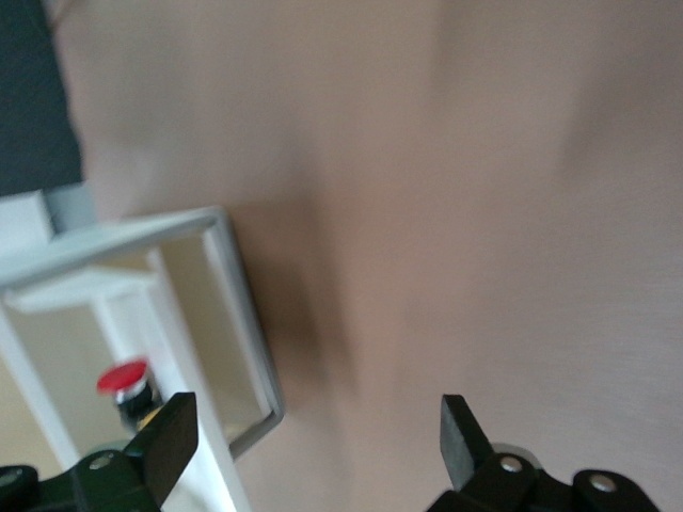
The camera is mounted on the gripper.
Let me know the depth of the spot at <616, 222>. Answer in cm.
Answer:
Approx. 21.3 cm.
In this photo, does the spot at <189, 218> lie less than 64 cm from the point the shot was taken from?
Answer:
Yep.
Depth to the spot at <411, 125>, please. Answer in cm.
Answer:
Approx. 27.5 cm.
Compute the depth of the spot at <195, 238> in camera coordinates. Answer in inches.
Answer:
Approx. 17.8 in.
